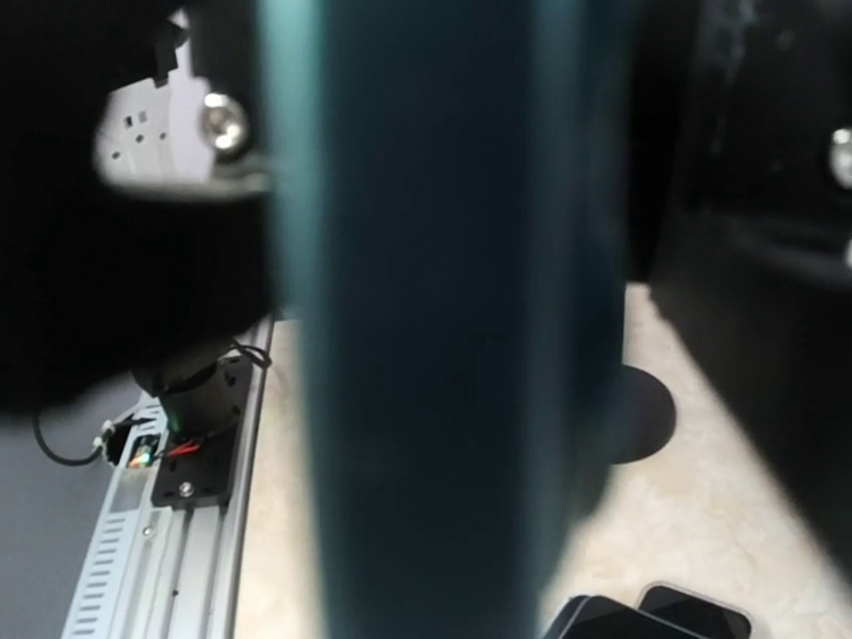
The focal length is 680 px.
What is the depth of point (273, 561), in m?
0.486
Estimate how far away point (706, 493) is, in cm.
48.1
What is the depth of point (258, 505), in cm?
53.5
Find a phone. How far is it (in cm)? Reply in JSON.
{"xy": [706, 618], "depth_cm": 37.2}
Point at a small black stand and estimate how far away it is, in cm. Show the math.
Location: (652, 412)
Opposite edges: (628, 414), (675, 420)
Apparent size = √((675 - 628)² + (420 - 414)²) = 47 px
Actual size ≈ 4.0 cm
Distance = focal length × actual size / apparent size = 680 × 4.0 / 47 = 57.9 cm
